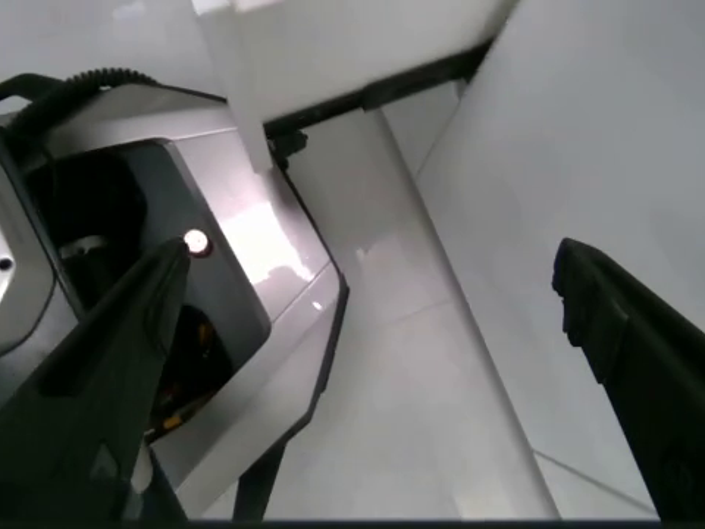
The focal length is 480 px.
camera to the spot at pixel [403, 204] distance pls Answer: Around 744 millimetres
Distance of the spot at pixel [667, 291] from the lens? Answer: Around 288 millimetres
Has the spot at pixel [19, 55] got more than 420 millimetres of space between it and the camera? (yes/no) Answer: Yes
